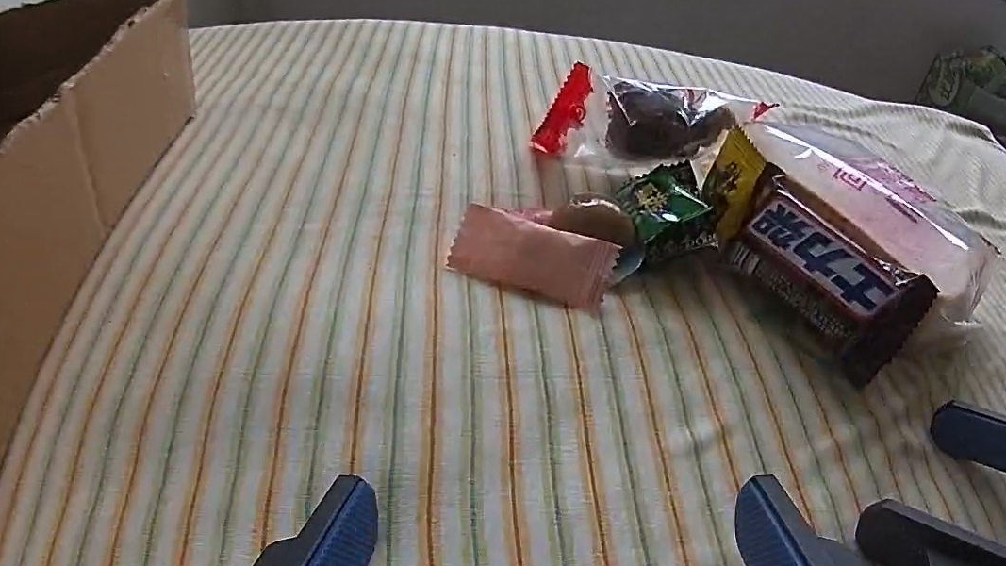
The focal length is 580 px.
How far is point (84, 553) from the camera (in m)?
0.089
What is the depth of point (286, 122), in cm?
21.4
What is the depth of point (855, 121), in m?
0.347
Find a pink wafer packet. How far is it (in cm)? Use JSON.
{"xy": [502, 249], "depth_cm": 17.0}
